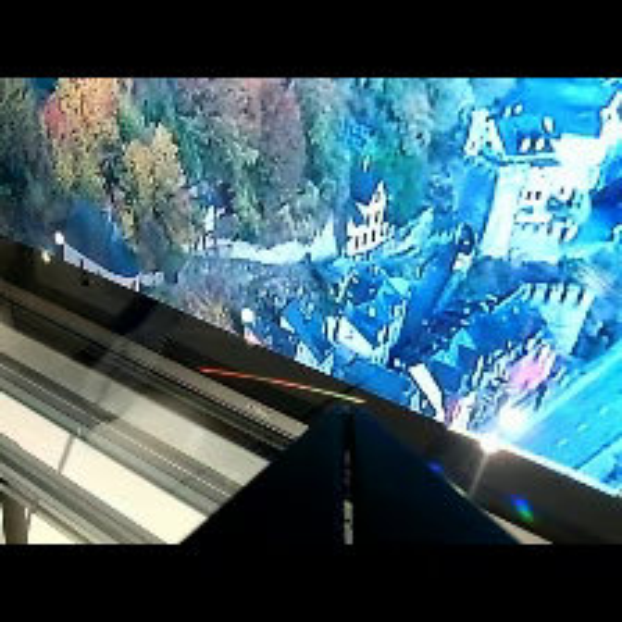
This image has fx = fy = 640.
Q1. Let me know the depth of pixel x=309, y=423.
A1. ~292 millimetres.

Q2. In this picture, how far from the camera is pixel x=495, y=431?
A2. ~250 millimetres.

Q3. Is the camera closer to pixel x=29, y=484 than to pixel x=201, y=126? (Y/N)
A3. N.

Q4. the depth at pixel x=65, y=526?
A4. ~408 millimetres.

Q5. Out of pixel x=54, y=478 and pixel x=384, y=329, which is closer in?
A5. Pixel x=384, y=329.

Q6. dist pixel x=54, y=478 to pixel x=309, y=423?
A6. ~194 millimetres.

